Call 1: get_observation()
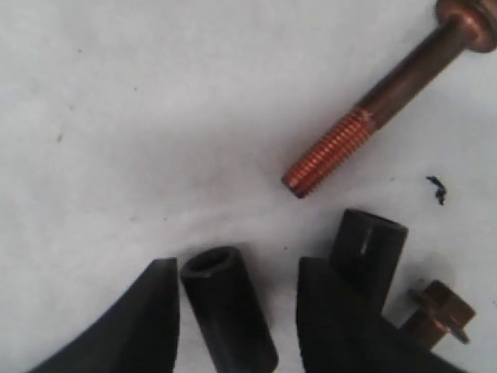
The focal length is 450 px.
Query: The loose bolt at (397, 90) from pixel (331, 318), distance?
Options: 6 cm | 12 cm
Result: 6 cm
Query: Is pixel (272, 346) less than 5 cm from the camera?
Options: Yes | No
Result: No
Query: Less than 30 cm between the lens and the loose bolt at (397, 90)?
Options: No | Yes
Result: Yes
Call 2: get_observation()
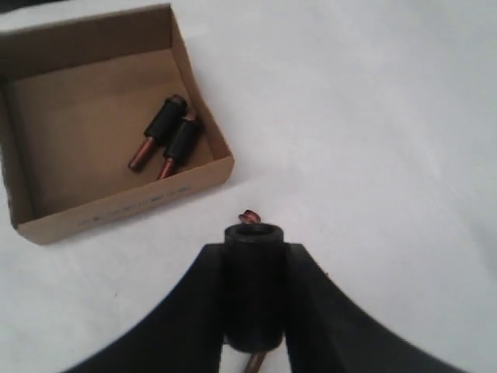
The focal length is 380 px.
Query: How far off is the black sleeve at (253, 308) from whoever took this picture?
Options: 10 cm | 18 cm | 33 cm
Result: 10 cm
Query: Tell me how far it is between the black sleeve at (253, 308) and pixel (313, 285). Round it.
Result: 2 cm.
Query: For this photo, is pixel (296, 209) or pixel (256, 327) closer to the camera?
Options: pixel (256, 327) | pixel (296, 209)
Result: pixel (256, 327)
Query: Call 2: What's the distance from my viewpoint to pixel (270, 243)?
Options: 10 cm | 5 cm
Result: 10 cm
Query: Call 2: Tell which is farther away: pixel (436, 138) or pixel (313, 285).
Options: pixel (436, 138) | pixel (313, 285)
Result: pixel (436, 138)
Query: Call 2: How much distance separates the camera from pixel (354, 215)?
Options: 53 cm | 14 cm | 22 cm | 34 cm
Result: 34 cm
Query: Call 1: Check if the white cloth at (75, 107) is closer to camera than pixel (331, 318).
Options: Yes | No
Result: No
